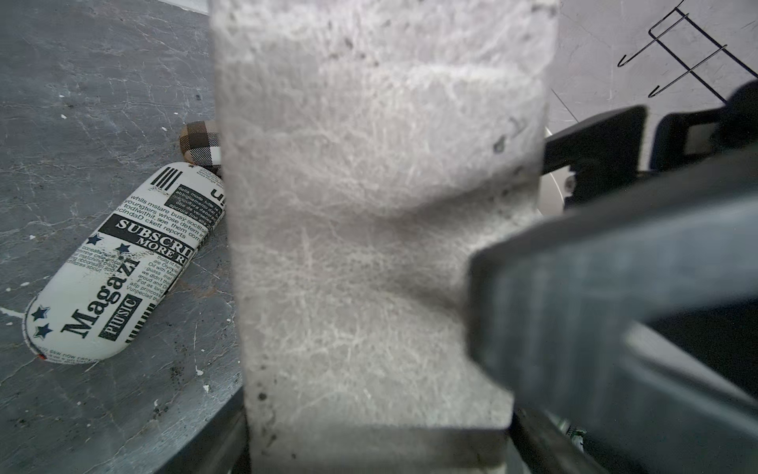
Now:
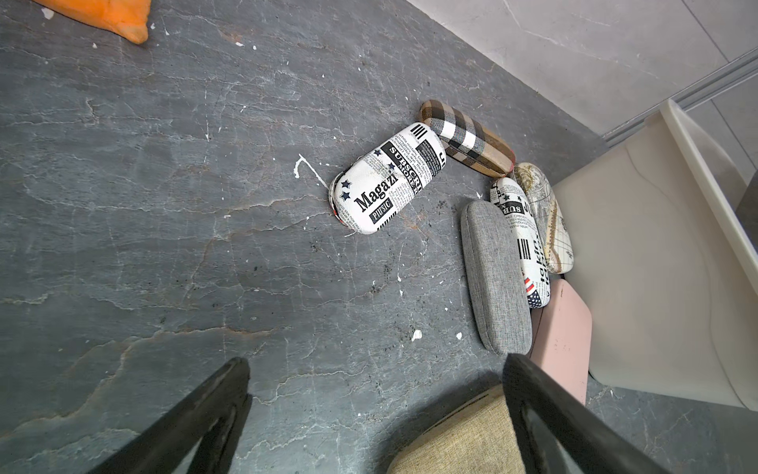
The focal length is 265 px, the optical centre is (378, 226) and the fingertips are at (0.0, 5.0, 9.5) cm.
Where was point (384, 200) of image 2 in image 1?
[121, 301]
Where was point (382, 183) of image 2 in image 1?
[109, 280]
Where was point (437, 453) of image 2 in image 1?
out of view
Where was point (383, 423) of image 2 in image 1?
out of view
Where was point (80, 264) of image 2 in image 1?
out of view
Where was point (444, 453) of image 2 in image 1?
out of view
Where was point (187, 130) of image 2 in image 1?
out of view
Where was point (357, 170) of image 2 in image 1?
[57, 283]
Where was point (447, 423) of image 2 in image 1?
out of view
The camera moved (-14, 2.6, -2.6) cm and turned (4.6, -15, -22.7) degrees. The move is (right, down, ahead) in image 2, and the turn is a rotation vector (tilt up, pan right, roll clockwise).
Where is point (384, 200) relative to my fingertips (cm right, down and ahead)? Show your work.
Same point in image 1: (121, 301)
Lens distortion: small
Without the rotation = (121, 301) rotated by (-4.6, 15, 22.7) degrees = (217, 232)
Disparity in x = 217 - 384 = -167 px
Pixels from centre = 217 - 378 = -161 px
Depth = (focal length * move right - pixels from centre * move ahead) / disparity = (265 * (-14) - (-161) * (-2.6)) / (-167) = (-3710 - 418.6) / (-167) = -4128.6 / (-167) = 24.7 cm
Right of the camera = (x - centre x) * depth / focal length = (384 - 378) * 24.7 / 265 = 0.6 cm
Down from the camera = (y - centre y) * depth / focal length = (200 - 226) * 24.7 / 265 = -2.4 cm
Offset = (right, down, depth) - fingertips = (0.6, -2.4, 24.7) - (0.0, 5.0, 9.5) = (0.6, -7.4, 15.2) cm
Between the fingers? no
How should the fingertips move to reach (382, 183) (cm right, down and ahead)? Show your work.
Same point in image 1: (109, 280)
Lens distortion: small
Without the rotation = (109, 280) rotated by (-4.6, 15, 22.7) degrees = (217, 213)
Disparity in x = 217 - 382 = -165 px
Pixels from centre = 217 - 378 = -161 px
Depth = (focal length * move right - pixels from centre * move ahead) / disparity = (265 * (-14) - (-161) * (-2.6)) / (-165) = (-3710 - 418.6) / (-165) = -4128.6 / (-165) = 25.0 cm
Right of the camera ≈ 0.4 cm
Down from the camera ≈ -3.9 cm
Offset = (right, down, depth) - fingertips = (0.4, -3.9, 25.0) - (0.0, 5.0, 9.5) = (0.4, -8.9, 15.5) cm
Between the fingers? no
